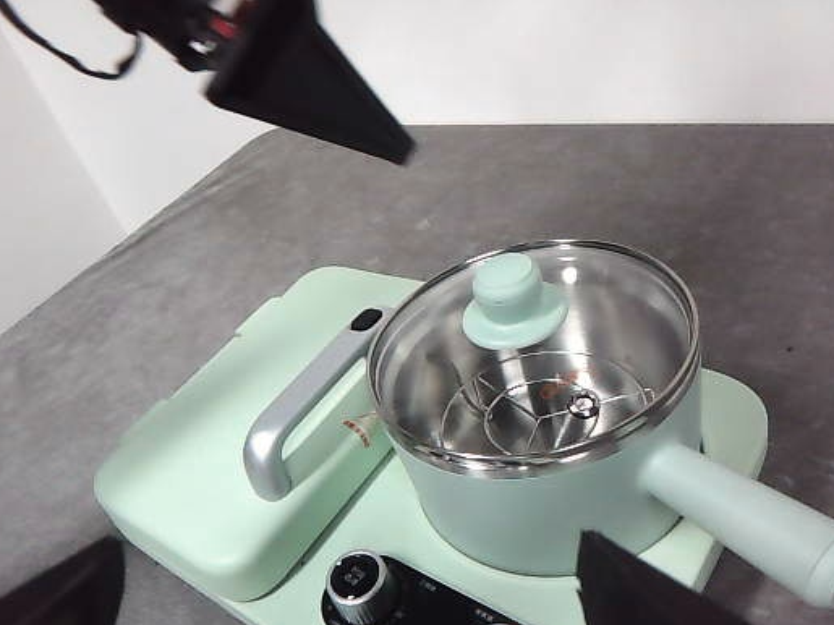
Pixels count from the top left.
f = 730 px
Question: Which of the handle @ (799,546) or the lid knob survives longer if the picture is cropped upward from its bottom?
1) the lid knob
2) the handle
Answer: 1

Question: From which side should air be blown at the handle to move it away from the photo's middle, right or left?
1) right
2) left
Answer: 2

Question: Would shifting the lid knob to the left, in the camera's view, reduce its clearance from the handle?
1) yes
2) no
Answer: 2

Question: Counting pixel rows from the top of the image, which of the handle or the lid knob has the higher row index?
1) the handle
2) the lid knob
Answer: 1

